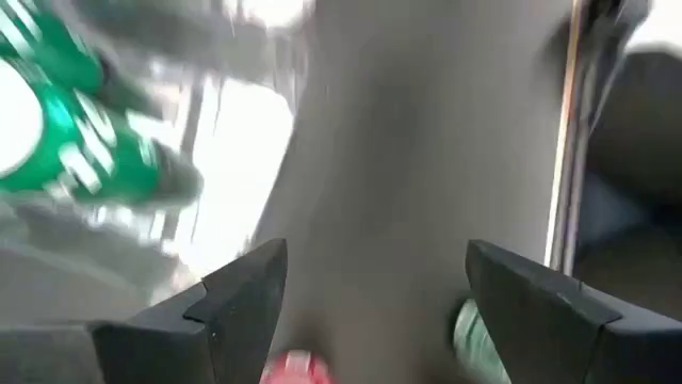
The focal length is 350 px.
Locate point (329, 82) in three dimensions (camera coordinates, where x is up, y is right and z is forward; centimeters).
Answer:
(10.2, -1.3, 31.0)

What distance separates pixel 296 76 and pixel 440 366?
0.28 metres

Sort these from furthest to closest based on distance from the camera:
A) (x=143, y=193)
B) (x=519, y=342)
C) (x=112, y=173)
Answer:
(x=143, y=193) > (x=112, y=173) > (x=519, y=342)

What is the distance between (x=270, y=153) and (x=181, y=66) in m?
0.11

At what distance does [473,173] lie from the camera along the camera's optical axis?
320mm

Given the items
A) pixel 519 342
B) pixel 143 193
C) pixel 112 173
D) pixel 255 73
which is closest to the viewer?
pixel 519 342

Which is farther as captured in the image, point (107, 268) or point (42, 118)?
point (107, 268)

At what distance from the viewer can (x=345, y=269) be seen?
0.29 metres

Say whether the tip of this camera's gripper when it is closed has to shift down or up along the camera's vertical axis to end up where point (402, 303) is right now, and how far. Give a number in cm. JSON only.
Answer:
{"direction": "down", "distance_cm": 7.4}

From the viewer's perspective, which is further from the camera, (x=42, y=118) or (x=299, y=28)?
(x=299, y=28)

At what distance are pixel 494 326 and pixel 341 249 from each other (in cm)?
21.1

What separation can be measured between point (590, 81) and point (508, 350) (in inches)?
14.32

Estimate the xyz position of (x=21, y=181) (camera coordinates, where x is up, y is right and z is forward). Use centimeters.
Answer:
(0.6, -15.2, 16.1)

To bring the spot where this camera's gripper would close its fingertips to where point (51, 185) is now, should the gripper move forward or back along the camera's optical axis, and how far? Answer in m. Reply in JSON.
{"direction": "forward", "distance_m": 0.066}

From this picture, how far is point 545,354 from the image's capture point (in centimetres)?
6.9

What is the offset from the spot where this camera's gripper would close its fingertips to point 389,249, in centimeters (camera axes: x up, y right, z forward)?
(-2.8, 2.9, 19.2)

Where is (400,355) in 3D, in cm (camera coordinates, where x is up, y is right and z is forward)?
(-13.7, 4.8, 29.4)

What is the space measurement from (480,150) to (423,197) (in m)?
0.07

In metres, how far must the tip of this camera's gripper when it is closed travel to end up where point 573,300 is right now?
0.06

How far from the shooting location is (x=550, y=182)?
330 millimetres

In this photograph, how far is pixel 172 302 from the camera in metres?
0.07

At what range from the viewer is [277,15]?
0.31 m

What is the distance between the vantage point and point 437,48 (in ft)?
1.08

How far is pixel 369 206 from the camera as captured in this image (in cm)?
30.3

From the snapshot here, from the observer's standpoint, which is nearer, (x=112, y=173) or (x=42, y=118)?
(x=42, y=118)

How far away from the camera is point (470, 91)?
328mm

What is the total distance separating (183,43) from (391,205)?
23.0 centimetres
